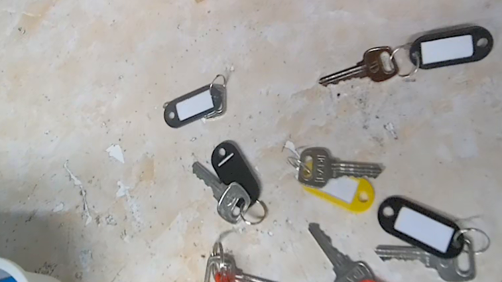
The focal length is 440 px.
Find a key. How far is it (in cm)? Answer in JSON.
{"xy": [320, 166], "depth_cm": 30.1}
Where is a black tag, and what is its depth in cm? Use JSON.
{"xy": [232, 166], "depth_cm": 32.1}
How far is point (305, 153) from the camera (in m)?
0.307
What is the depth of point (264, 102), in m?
0.331
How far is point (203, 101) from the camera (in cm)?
34.5
